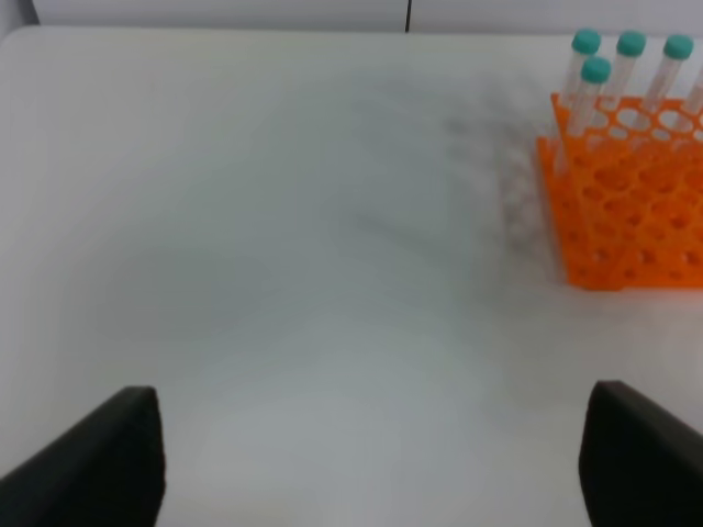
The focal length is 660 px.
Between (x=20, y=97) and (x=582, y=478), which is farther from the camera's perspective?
(x=20, y=97)

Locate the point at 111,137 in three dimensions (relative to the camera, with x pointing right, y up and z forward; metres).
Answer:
(-0.221, 0.115, 0.604)

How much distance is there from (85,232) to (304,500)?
278 millimetres

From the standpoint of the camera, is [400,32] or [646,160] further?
[400,32]

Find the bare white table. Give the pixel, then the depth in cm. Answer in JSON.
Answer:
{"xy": [276, 276], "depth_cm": 51.4}

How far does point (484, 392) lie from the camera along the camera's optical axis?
0.463m

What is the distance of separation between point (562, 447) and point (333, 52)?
1.539 feet

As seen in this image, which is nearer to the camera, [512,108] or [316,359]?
[316,359]

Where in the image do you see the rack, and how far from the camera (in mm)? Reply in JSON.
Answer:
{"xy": [626, 198], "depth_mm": 515}

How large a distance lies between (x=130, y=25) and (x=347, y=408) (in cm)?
52.4

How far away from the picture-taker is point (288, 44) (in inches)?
28.28

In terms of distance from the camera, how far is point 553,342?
1.619ft

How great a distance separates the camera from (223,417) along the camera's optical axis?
1.436ft

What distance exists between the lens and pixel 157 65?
680 mm

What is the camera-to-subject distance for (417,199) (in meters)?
0.577

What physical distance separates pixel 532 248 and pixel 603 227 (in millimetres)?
62

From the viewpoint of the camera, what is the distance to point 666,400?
0.468m

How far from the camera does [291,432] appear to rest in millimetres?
434

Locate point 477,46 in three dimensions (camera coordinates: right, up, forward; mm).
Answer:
(131, 240, 734)
